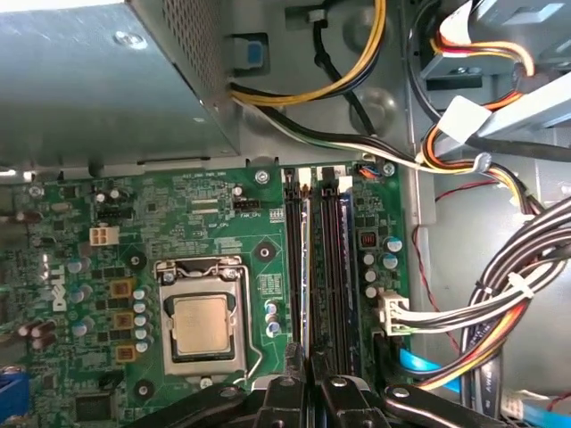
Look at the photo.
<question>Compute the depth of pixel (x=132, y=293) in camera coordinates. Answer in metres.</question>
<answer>0.202 m.</answer>
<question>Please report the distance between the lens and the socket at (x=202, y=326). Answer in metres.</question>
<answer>0.197 m.</answer>
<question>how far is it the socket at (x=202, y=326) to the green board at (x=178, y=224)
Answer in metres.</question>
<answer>0.060 m.</answer>
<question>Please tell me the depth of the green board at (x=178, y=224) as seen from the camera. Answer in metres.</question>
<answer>0.204 m.</answer>
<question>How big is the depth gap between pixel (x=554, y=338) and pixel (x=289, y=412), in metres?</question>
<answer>0.137 m.</answer>
